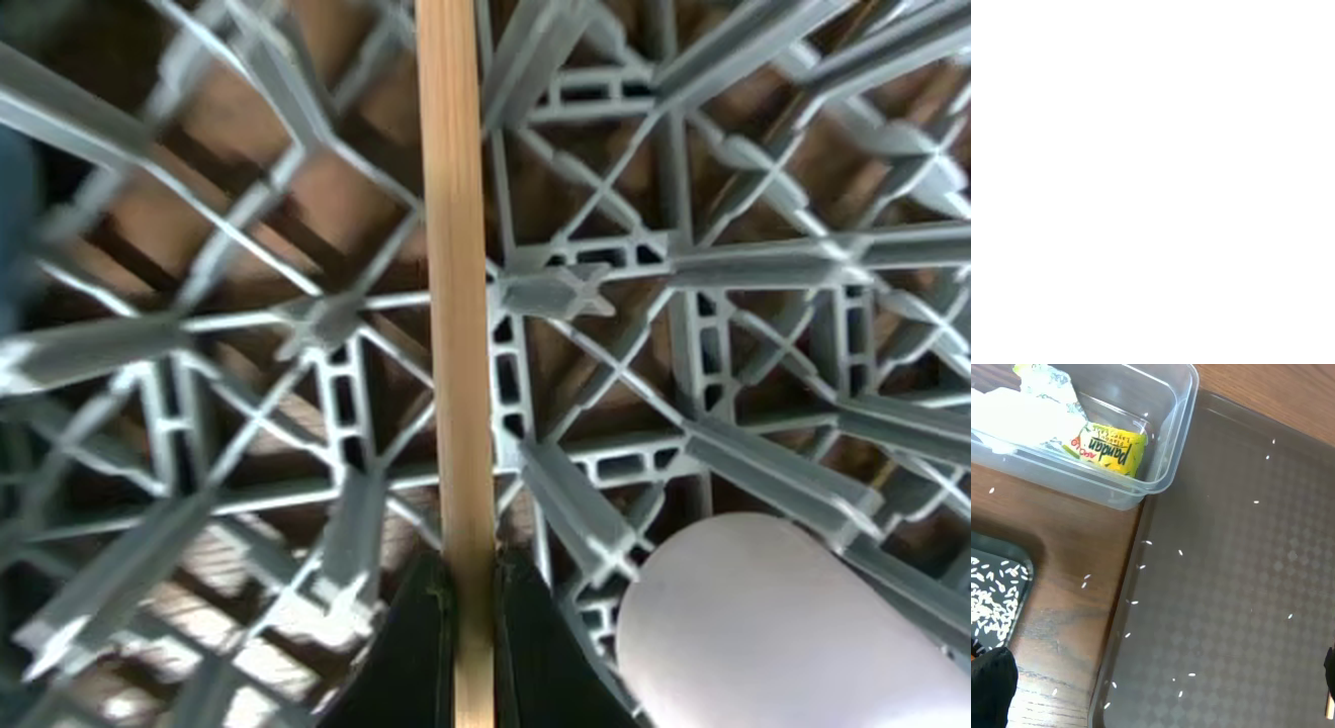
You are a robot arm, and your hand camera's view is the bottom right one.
Looking through the camera, the spot at 1235,517 is about 15.0 inches away.
Seen from the camera, the spot at 1189,561 lies at a depth of 14.0 inches.
By my estimate, the black tray located at 999,546 is 12.2 inches from the camera.
The vector from the black tray located at 999,546 to the spot at 1159,534 has a length of 6.1 inches.
The camera depth at the spot at 1227,640 is 13.8 inches.
From the lens, the brown tray located at 1251,567 is about 14.7 inches away.
The nearer to the camera, of the spot at 1042,678 and the spot at 1300,646, is the spot at 1042,678.
